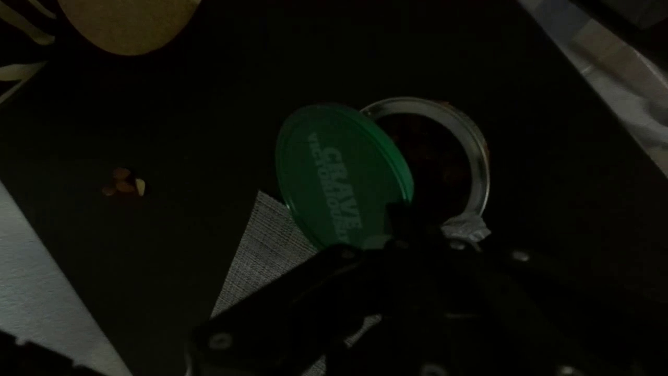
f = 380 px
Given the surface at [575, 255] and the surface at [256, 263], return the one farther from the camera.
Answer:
surface at [256, 263]
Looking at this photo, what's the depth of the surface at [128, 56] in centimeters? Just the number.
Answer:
33.9
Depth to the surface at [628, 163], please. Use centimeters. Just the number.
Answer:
21.5
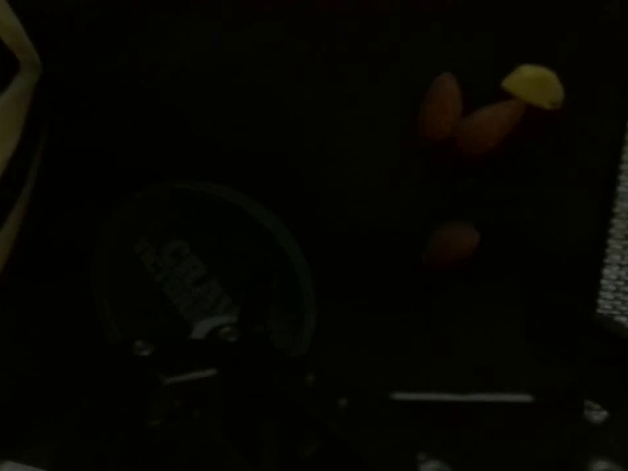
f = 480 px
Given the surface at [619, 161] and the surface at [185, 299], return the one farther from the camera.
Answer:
surface at [185, 299]
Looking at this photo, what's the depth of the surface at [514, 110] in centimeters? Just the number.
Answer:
13.7
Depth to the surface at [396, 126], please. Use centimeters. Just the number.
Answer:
14.9
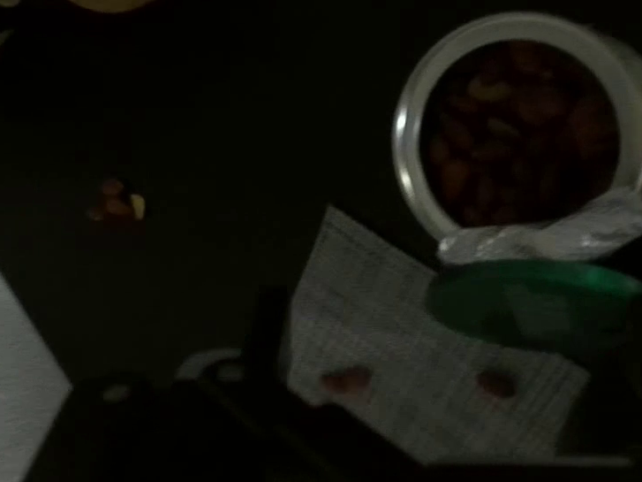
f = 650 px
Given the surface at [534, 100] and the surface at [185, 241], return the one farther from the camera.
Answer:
surface at [185, 241]
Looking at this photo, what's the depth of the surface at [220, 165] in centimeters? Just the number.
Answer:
37.7
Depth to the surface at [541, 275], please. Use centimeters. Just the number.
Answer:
17.9
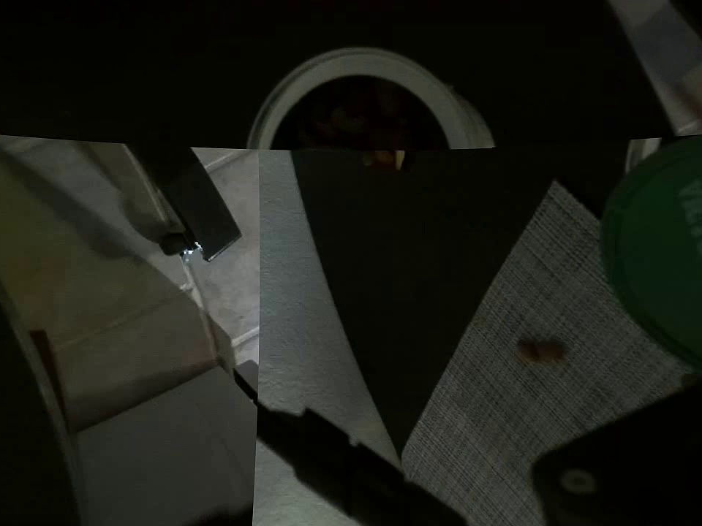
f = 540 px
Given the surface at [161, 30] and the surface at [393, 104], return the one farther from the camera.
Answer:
surface at [161, 30]
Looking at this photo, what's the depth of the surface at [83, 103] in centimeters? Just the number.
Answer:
30.6
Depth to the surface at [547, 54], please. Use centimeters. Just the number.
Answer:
21.2
